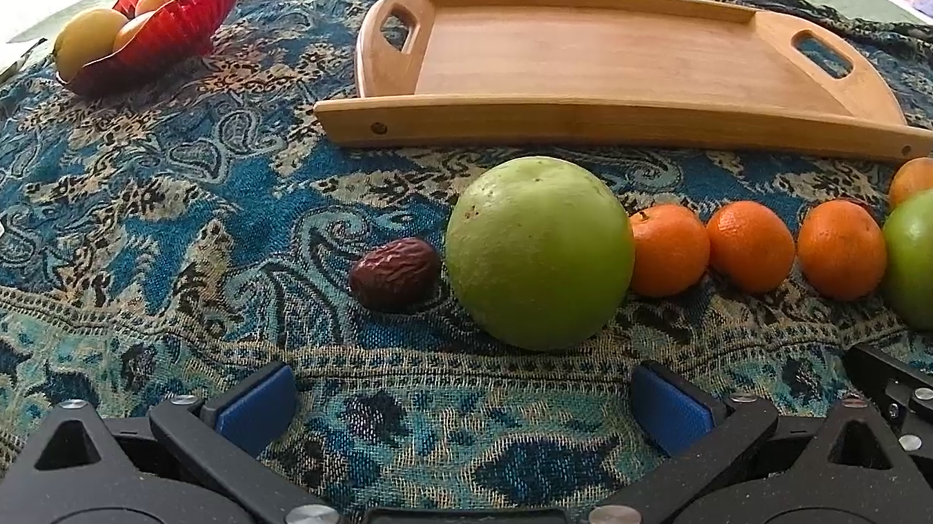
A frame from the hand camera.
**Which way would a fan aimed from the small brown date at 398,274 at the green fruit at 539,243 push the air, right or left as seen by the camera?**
right

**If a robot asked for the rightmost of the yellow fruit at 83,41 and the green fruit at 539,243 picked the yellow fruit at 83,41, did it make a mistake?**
yes

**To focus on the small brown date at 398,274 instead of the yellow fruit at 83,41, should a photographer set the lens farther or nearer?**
nearer

